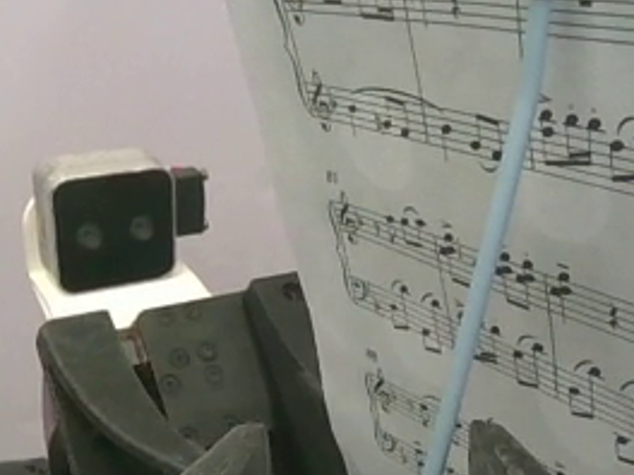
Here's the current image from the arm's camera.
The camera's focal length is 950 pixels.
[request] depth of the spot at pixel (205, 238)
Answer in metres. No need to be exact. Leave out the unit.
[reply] 0.67
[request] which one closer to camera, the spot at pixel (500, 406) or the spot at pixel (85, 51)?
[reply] spot at pixel (500, 406)
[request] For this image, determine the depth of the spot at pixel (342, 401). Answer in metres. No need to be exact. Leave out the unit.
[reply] 0.24
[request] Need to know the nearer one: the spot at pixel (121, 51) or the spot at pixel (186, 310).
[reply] spot at pixel (186, 310)
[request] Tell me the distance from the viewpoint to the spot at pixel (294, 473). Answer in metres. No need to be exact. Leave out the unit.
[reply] 0.30
